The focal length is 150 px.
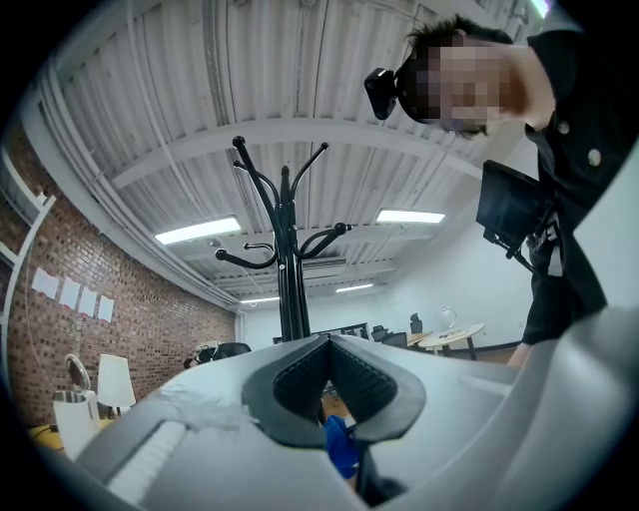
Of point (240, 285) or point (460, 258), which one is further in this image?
point (240, 285)

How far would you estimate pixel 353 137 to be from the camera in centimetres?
116.5

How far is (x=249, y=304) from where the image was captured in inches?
179.44

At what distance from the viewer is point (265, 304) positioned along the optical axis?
473.2cm

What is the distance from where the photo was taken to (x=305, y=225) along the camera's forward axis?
257.6 cm

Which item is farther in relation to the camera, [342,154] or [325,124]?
[342,154]

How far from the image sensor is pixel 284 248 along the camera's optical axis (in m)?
0.286

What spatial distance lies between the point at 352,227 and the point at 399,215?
1117mm

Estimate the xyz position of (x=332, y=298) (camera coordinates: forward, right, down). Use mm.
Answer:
(4816, 222, 1232)

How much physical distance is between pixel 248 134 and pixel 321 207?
145.5 centimetres

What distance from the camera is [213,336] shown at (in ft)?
10.687

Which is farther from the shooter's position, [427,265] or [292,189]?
[427,265]

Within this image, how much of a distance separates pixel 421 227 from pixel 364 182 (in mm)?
1944

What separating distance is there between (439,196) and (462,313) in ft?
7.893

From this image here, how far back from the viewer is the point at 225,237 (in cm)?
237.1

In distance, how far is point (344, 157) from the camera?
160.4 cm

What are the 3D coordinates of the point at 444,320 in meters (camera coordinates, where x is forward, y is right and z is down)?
(2.771, 2.691, 1.357)

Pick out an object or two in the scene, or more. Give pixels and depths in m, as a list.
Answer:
- pole (291, 290): 0.255 m
